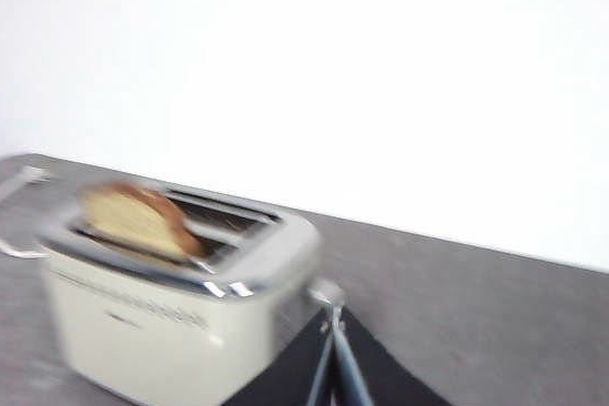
From the image, estimate how long the bread really is. I need it in millimetres. Answer in JSON.
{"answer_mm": 101}
Report the depth value at the bread. I need it in millimetres. Answer in JSON.
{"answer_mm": 419}
